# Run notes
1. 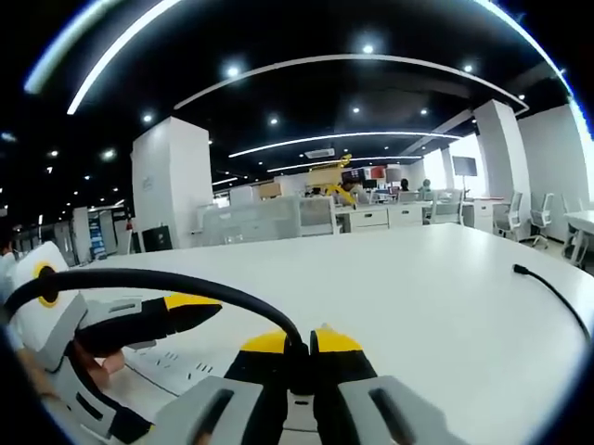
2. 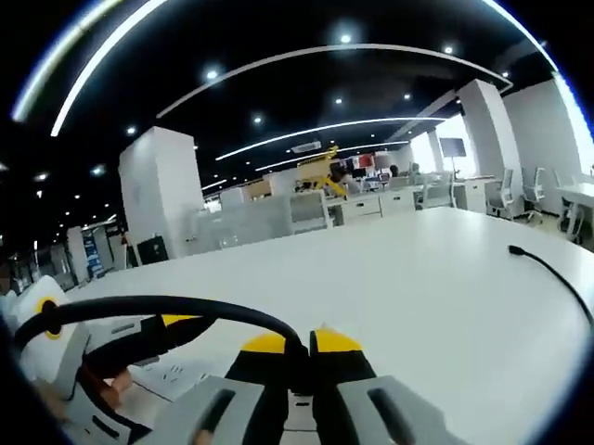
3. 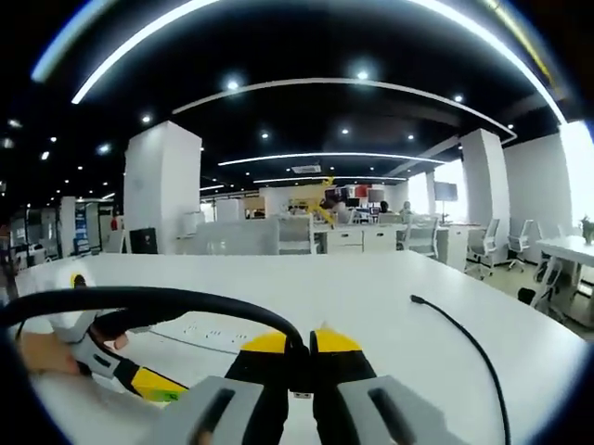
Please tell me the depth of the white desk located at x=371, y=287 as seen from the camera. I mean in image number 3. 0.42 meters
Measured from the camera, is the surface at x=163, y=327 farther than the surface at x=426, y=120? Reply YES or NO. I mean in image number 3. NO
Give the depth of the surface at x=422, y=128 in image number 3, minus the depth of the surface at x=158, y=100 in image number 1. 1.28 meters
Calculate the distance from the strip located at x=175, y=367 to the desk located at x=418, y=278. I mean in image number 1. 0.32 meters
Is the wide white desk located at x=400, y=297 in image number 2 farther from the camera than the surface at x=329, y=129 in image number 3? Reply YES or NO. NO
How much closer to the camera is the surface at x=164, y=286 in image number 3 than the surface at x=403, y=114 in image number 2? 3.60 meters
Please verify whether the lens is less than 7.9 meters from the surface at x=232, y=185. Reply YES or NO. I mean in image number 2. YES
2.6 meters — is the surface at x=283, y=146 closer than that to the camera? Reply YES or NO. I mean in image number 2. NO
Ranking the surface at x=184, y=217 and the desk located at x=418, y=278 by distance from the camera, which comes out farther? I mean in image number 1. the surface at x=184, y=217
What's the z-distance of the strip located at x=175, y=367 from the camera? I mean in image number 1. 0.12 meters
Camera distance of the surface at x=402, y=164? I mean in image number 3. 5.03 meters
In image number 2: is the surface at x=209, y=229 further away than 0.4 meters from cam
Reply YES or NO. YES
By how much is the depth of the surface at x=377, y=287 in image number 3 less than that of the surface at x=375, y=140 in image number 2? 4.52 meters
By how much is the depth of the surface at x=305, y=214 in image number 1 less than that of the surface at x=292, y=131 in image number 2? 2.54 meters
